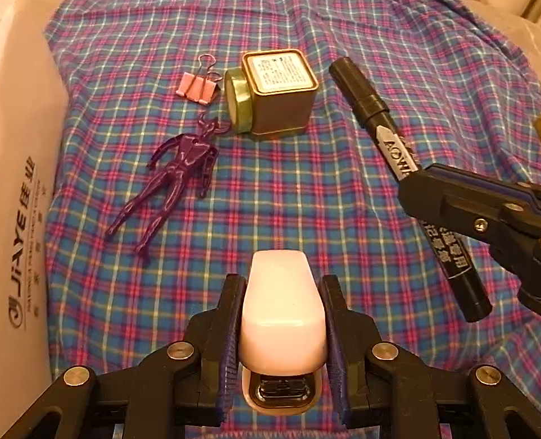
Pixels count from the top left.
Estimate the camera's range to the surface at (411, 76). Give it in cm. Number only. 30.8
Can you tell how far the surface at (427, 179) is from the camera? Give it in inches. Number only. 4.8
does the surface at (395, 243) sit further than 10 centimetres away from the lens Yes.
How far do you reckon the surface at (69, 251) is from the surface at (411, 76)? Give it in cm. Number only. 33.7
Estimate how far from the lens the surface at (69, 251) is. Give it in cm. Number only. 19.7
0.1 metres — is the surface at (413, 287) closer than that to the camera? No.
